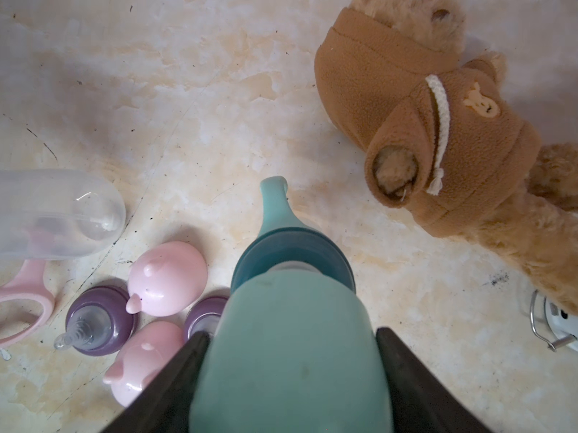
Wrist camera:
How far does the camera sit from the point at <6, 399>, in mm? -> roughly 270 millimeters
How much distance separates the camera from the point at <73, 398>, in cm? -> roughly 27.0 centimeters
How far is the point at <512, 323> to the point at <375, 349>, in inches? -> roughly 11.6 inches
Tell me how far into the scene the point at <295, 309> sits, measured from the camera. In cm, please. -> roughly 8.1 centimeters
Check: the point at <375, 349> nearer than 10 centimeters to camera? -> yes
